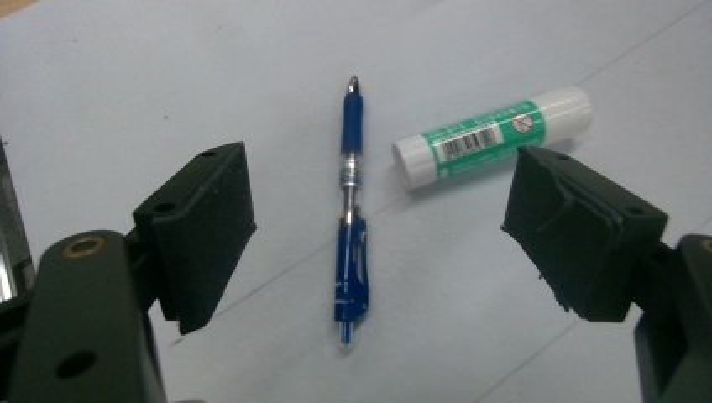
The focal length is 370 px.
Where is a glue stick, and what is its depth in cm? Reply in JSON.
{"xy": [544, 120], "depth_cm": 17.4}
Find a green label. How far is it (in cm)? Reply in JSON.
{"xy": [476, 141], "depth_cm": 17.3}
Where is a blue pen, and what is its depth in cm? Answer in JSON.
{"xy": [351, 274], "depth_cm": 16.9}
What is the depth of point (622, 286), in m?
0.073
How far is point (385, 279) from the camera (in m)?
0.174
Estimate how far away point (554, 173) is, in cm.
8.7
